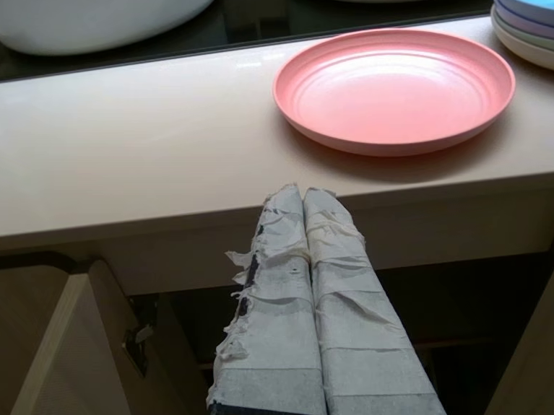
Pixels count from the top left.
Query: distance camera point 157,364
I need it in cm. Number only.
Result: 50.1
Query: Between point 430,16 and the pink dish at 393,88, what's the distance? I need it in cm. Number only.
Result: 17.3
Query: checking depth order, point 261,37 or the pink dish at 393,88 nearer the camera?
Result: pink dish at 393,88
Query: What's the distance from my viewpoint to point 218,166? I need it in cm. Number only.
Result: 39.4
Query: Estimate how far from the lens point 166,70 is. I need it in cm. Number only.
Result: 54.1
Query: Depth reading at point 430,16? I need it in cm. Number only.
Result: 56.5
Query: How far away does point 165,95 sit from the point where this was shot? I need it in cm. Number only.
Result: 49.8
Query: Range to point 115,146? I need it in cm. Number only.
Result: 43.7
